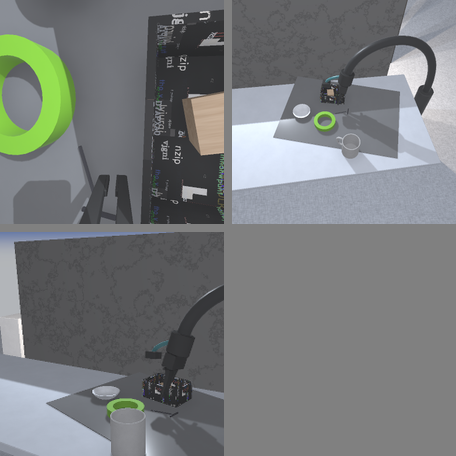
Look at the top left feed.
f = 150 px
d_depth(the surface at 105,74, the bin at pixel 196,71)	1.1 inches.
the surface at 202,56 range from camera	4.5 inches.
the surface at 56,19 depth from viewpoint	6.1 inches.
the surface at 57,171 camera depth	6.6 inches.
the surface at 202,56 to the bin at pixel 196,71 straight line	0.5 inches.
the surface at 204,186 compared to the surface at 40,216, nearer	The surface at 204,186.
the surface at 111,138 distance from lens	5.8 inches.
